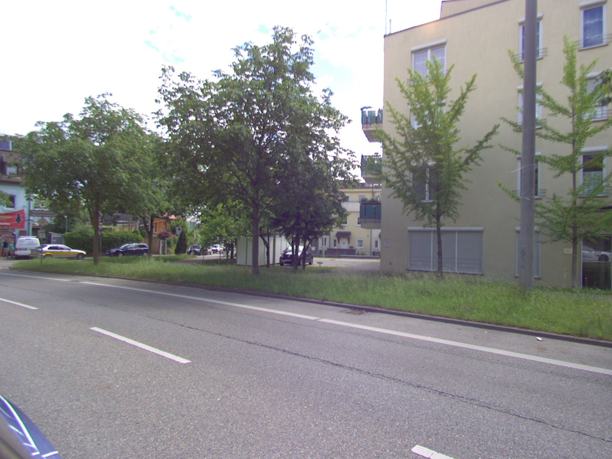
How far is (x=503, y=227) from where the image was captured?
1638cm

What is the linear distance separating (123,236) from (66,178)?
24335mm

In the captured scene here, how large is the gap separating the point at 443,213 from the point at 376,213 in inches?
338

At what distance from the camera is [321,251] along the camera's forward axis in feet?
166

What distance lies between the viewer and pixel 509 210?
1624 cm

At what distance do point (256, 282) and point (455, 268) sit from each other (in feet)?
32.3

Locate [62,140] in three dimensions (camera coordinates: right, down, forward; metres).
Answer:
(-11.79, -4.23, 19.43)

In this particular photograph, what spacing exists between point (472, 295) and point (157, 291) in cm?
941

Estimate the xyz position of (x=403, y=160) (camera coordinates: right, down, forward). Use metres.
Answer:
(4.09, -2.81, 15.94)

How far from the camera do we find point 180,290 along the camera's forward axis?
1289 cm

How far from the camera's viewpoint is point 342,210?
12.9m

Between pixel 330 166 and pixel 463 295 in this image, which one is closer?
pixel 463 295

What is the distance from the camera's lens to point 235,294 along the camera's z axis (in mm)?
11755

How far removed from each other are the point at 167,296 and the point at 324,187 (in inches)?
242

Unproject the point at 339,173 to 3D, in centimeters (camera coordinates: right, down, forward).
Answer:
(104, -169, 1191)

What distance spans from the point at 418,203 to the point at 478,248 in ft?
13.8

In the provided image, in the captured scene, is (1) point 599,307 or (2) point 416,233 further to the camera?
(2) point 416,233

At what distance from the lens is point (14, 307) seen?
909cm

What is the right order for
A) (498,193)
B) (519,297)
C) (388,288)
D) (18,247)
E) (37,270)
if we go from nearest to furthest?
(519,297) < (388,288) < (498,193) < (37,270) < (18,247)

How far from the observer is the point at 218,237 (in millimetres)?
24506

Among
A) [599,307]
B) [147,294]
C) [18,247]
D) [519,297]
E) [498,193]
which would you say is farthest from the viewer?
[18,247]

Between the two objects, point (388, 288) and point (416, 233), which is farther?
point (416, 233)

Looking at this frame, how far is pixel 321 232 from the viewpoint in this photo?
22453mm
